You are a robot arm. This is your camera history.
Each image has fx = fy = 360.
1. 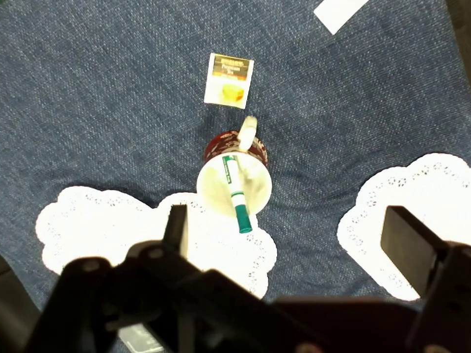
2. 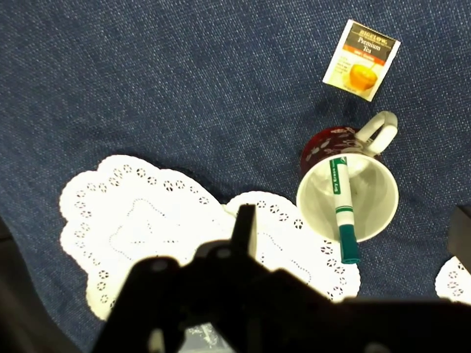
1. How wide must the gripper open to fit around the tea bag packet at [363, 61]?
It's about 5.7 cm across.
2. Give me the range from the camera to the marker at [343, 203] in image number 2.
It's about 35.8 cm away.
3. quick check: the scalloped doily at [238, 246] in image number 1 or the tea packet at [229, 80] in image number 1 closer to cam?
Closer: the tea packet
